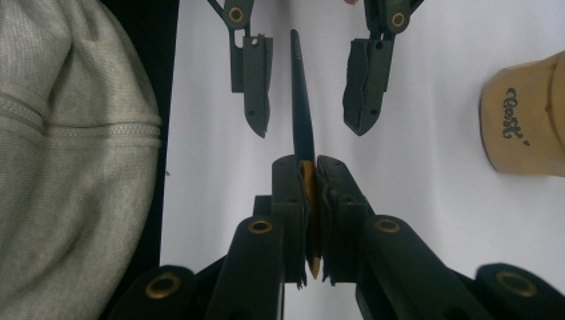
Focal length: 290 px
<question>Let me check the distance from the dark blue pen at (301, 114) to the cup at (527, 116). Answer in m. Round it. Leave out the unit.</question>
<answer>0.14</answer>
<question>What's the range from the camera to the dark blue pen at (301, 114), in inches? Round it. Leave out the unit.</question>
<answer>5</answer>
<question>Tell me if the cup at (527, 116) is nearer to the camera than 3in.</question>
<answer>no</answer>
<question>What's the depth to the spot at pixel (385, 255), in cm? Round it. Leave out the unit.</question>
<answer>6</answer>
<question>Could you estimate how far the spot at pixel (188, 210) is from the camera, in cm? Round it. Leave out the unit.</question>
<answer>20</answer>
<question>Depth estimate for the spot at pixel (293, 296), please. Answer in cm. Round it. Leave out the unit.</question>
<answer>20</answer>
